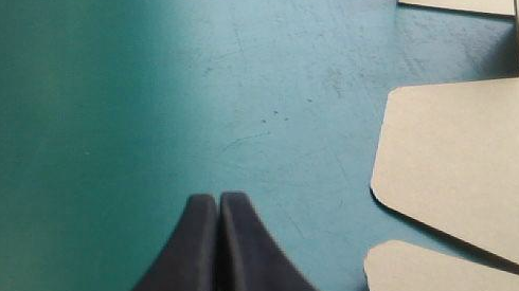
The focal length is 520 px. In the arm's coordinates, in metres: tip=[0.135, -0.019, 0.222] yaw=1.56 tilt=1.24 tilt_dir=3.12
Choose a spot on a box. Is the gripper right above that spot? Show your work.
Box: pixel (472, 163)
Where the gripper would land: below the image
Gap right in the image ≈ 0.171 m
Gap up in the image ≈ 0.162 m
Image right, in the arm's axes = (cos(yaw), sin(yaw)) = (cos(1.56), sin(1.56)) = (0.011, 1.000)
Image up, in the arm's axes = (-sin(yaw), cos(yaw)) = (-1.000, 0.011)
Move = gap right * image right + gap up * image up = 0.171 * (0.011, 1.000) + 0.162 * (-1.000, 0.011) = (-0.160, 0.173) m
Goal = tip + move = (0.135, -0.019) + (-0.160, 0.173) = (-0.025, 0.154) m
Distance to move = sqrt((-0.160)^2 + 0.173^2) = 0.236 m
Lined up (within 0.02 m)? 0.236 >= 0.02, so no
